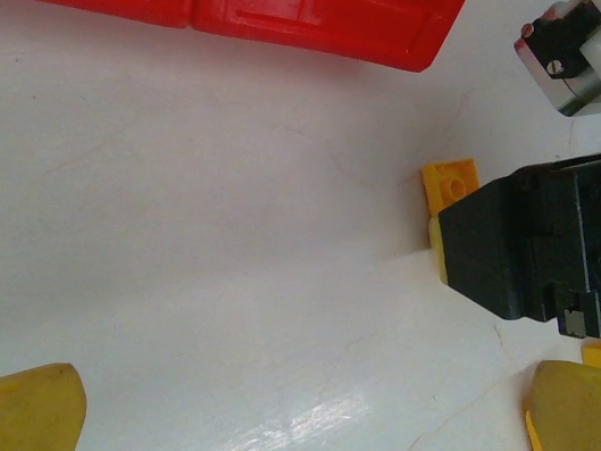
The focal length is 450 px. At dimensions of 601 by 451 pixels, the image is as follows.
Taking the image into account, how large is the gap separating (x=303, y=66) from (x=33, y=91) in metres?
0.123

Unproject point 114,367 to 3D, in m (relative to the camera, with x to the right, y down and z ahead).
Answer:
(-0.073, 0.055, 0.174)

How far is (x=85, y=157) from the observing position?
0.581ft

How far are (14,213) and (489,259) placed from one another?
18.9cm

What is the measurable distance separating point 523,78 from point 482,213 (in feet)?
0.551

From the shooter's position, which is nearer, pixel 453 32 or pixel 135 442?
pixel 135 442

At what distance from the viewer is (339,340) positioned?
219 mm

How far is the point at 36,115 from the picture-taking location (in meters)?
0.171

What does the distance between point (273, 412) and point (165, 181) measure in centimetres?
11.3

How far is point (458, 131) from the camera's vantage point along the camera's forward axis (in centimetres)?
27.0

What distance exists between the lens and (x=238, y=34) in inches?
7.09

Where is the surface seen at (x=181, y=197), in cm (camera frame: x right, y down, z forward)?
(-5.1, -1.2, 19.2)

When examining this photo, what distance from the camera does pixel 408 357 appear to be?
236 millimetres

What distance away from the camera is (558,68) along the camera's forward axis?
0.565ft

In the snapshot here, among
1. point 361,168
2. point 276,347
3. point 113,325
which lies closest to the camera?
point 113,325

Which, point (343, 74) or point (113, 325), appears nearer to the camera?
point (113, 325)

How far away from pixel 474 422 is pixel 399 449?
5.4 cm

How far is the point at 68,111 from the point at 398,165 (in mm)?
163

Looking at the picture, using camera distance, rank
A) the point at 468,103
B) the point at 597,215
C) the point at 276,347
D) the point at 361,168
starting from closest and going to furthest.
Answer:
the point at 597,215
the point at 276,347
the point at 361,168
the point at 468,103

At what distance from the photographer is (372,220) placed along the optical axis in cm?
23.5

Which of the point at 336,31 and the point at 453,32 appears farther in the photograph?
the point at 453,32

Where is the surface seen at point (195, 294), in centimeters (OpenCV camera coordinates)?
(-4.5, 3.0, 19.1)

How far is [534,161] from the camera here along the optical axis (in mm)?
299
